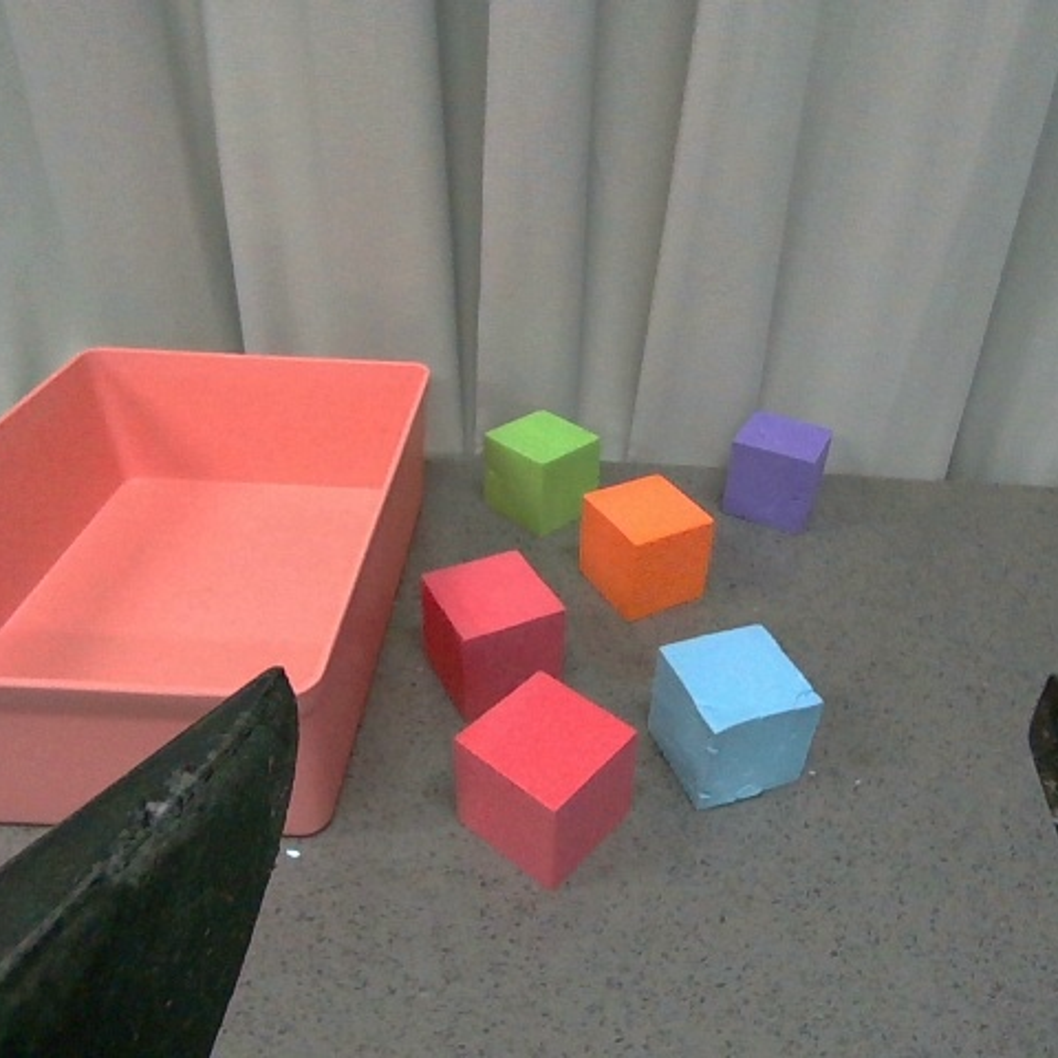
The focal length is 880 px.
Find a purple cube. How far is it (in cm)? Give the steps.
Position in the image: (781, 452)
Edge pixels: (762, 520), (788, 420)
Apparent size = √((788 - 762)² + (520 - 420)²) = 103 px
True size ≈ 7.7 cm
Distance = focal length × true size / apparent size = 880 × 7.7 / 103 = 65.8 cm
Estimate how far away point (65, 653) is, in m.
0.503
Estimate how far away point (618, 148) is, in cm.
61.0
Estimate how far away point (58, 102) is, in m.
0.573
